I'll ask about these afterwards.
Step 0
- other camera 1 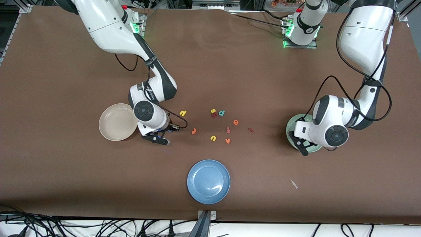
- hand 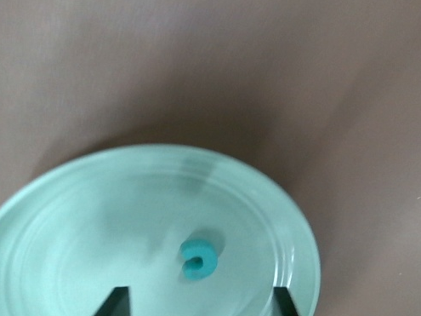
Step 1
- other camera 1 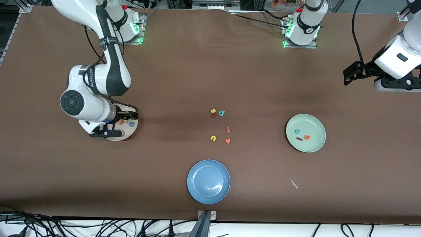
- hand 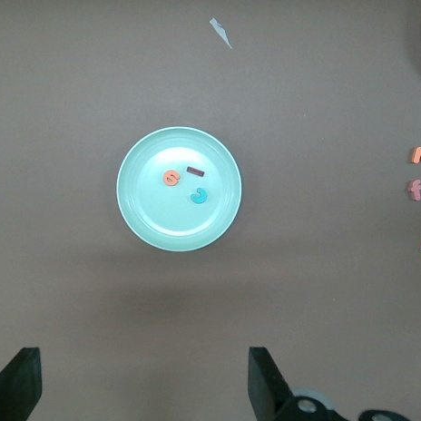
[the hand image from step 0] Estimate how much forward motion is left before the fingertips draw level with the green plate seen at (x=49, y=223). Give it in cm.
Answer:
1.2 centimetres.
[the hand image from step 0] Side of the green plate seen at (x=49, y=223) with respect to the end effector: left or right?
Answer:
Left.
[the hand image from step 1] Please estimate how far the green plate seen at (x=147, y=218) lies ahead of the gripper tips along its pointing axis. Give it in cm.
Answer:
42.2 centimetres.
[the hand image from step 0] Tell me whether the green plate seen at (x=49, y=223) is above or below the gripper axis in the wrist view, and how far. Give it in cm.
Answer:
Up: 3.6 centimetres.
